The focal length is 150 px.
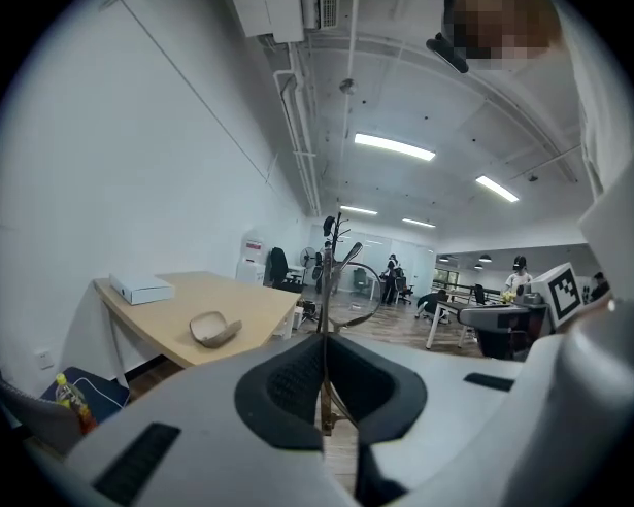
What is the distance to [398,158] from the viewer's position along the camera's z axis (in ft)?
9.807

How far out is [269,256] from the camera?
295.3 centimetres

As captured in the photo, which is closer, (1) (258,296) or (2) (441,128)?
(1) (258,296)

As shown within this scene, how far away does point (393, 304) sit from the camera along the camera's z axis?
14.292 feet

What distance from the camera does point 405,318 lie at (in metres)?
3.126

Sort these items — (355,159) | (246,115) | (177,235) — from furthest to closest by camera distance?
(355,159)
(246,115)
(177,235)

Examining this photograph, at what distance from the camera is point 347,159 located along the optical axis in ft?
11.665

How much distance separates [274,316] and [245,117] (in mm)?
2073

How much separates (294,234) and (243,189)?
285.1cm

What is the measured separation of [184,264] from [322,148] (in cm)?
359.8

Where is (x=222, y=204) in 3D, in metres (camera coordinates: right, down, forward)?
(-0.999, -0.515, 1.456)

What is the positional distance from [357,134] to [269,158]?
1368mm

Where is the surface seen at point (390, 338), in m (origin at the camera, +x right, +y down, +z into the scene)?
(1.155, 1.356, 2.143)

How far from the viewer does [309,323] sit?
2409 millimetres

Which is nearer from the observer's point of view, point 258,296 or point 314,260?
point 258,296

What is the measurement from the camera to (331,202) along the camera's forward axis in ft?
17.429

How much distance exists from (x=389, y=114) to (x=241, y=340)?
3.386 meters

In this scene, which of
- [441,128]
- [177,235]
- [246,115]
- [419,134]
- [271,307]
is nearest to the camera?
[271,307]

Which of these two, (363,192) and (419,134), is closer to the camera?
(419,134)

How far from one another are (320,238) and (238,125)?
14.448 ft

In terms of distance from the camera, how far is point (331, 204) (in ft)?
17.440

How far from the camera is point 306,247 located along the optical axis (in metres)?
5.530

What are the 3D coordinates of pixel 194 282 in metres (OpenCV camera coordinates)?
(-0.867, 0.207, 0.928)
